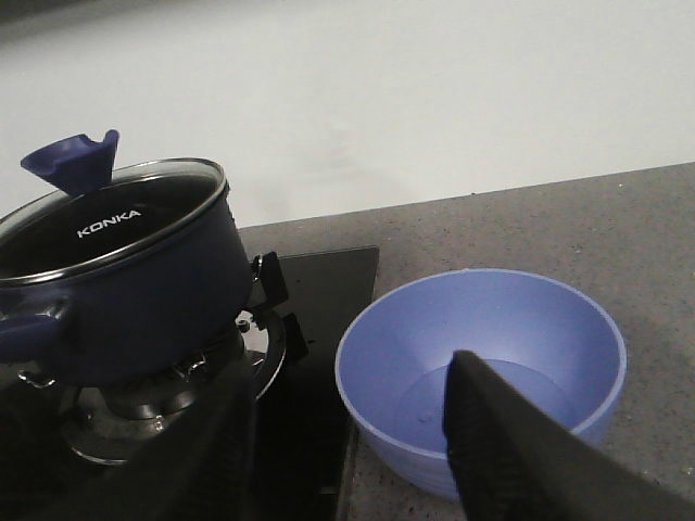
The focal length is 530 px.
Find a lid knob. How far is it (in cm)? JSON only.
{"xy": [76, 163], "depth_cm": 34.8}
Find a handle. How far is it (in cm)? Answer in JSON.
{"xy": [33, 328], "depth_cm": 27.4}
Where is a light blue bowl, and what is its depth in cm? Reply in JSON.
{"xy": [541, 333], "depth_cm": 33.4}
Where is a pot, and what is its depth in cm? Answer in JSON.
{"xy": [126, 270], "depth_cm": 30.3}
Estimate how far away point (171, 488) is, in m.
0.068
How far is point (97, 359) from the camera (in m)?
0.323
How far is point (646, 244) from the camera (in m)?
0.459
